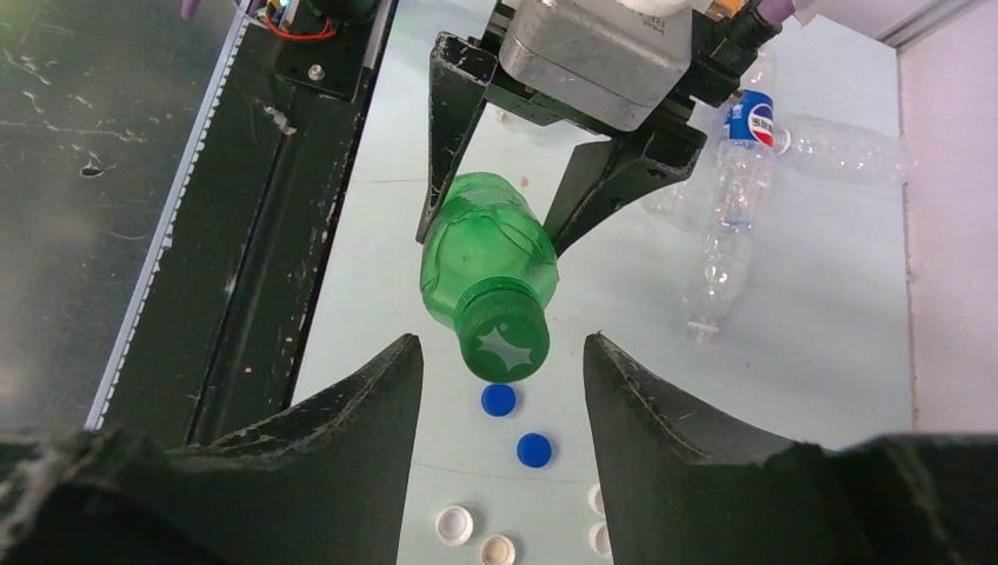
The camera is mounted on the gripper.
Suppose the image is mirrored top-to-bottom; is the green bottle at <490, 259> then positioned higher in it than the blue cap at <534, 450>?
A: yes
B: no
Answer:
B: no
Dragging both straight at the camera, does the green cap at <504, 336> reach it before the blue cap at <534, 450>?
A: no
B: yes
Answer:
B: yes
Which would a lidar pulse from the camera bounce back from sooner: the blue cap at <534, 450> or the green cap at <504, 336>?
A: the blue cap
B: the green cap
Answer:
B: the green cap
